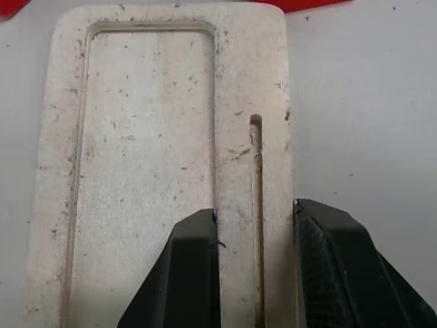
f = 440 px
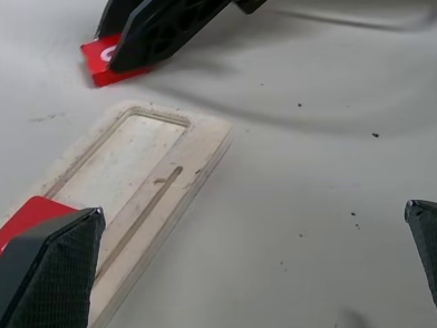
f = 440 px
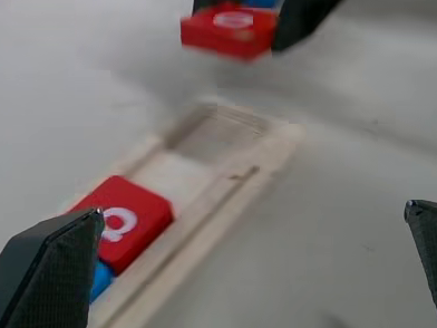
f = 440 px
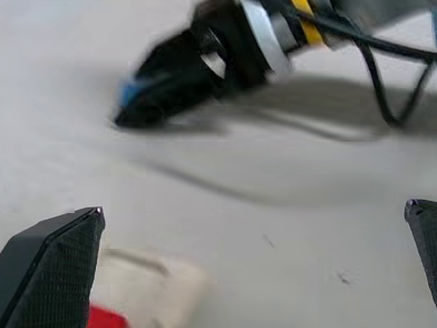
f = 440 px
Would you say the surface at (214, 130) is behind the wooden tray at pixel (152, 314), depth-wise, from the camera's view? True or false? True
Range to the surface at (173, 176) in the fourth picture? 24.7 cm
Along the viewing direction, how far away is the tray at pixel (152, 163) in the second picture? 17.9 cm
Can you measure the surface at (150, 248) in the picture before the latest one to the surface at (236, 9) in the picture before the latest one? 9.7 cm
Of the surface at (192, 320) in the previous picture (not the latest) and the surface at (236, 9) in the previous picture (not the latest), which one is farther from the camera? The surface at (236, 9) in the previous picture (not the latest)
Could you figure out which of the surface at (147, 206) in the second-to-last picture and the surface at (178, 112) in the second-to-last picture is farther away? The surface at (178, 112) in the second-to-last picture
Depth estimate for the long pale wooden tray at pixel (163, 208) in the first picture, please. 10.6 cm
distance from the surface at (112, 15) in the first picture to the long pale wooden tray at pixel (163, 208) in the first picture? 5.4 cm
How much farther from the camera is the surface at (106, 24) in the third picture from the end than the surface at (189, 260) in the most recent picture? 5.1 cm
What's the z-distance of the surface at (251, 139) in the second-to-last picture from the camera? 19.3 cm
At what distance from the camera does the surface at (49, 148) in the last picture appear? 27.3 cm
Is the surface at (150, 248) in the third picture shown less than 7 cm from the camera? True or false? False
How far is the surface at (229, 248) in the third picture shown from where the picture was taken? 15.1 cm
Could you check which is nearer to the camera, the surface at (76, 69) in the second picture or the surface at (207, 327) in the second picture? The surface at (207, 327) in the second picture
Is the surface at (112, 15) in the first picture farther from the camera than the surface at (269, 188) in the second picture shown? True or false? False
